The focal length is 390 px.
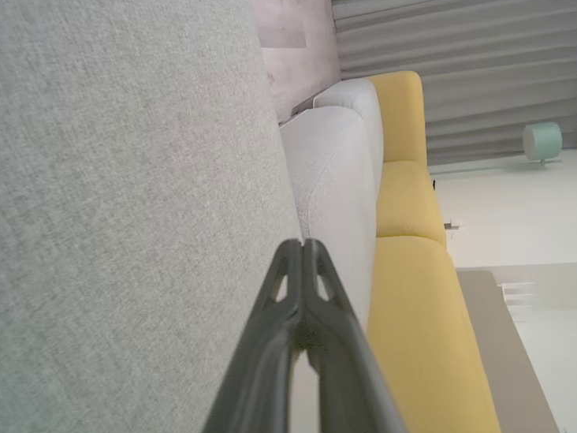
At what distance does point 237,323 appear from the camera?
0.773ft

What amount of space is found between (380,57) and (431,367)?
3.063 meters

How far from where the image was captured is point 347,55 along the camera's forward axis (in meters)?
3.479

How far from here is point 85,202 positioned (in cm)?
13.8

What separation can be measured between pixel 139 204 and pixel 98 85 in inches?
1.92

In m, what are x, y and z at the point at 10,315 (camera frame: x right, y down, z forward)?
(-0.081, 0.029, 0.111)

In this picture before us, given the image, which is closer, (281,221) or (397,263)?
(281,221)

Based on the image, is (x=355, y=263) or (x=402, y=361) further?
(x=402, y=361)

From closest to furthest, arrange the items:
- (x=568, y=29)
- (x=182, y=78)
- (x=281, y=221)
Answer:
(x=182, y=78) → (x=281, y=221) → (x=568, y=29)

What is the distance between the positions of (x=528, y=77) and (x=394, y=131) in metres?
1.492

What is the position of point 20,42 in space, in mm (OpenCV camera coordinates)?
(-84, -54, 120)

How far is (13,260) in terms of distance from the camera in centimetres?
11.3

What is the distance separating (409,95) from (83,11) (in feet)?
9.313

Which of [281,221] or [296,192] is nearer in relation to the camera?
[281,221]

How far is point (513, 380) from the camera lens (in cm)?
128.3

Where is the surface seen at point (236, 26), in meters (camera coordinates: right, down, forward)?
(-0.040, -0.146, 0.296)

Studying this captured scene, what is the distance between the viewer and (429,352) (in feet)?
3.481

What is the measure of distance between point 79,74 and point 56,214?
0.173ft

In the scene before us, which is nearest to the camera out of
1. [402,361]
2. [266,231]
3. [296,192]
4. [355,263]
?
[266,231]

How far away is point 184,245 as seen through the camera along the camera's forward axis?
19.0 cm

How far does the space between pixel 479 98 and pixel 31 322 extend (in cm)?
387.8

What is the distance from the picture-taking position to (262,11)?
1526 mm

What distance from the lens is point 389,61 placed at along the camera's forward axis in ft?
11.231
